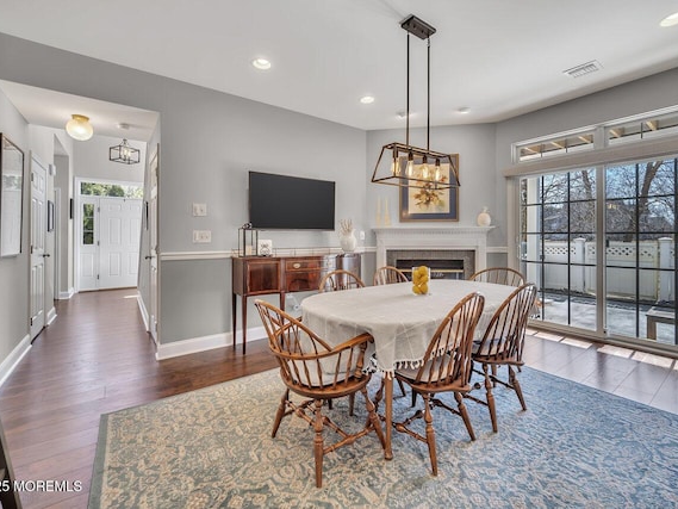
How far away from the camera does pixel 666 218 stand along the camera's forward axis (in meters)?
3.31

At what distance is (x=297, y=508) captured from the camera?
4.89 feet

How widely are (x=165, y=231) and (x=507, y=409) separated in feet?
10.6

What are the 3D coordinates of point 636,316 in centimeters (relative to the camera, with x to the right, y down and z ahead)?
(308, 64, 352)

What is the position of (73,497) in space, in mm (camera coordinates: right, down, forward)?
(-1198, 1098, 1601)

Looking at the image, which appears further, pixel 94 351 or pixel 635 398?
pixel 94 351

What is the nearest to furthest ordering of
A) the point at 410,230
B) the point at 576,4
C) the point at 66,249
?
the point at 576,4
the point at 410,230
the point at 66,249

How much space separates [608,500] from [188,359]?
3.21 meters

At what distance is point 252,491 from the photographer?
5.25 ft

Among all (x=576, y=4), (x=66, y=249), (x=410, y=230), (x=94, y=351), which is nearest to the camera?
(x=576, y=4)

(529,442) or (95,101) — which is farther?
(95,101)

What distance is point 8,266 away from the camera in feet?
10.1

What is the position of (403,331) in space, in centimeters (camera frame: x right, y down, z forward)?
(33, 39, 176)

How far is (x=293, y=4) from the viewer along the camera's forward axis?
90.4 inches

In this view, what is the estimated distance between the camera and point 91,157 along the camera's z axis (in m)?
7.36

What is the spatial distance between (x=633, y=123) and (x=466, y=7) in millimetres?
2423

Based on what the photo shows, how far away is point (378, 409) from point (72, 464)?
67.3 inches

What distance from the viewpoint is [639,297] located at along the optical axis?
3.51 metres

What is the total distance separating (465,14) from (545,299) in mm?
3338

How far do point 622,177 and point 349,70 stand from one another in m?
3.04

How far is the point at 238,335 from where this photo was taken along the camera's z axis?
12.7 ft

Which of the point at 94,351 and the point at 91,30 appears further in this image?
the point at 94,351

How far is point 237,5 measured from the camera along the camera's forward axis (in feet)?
7.60
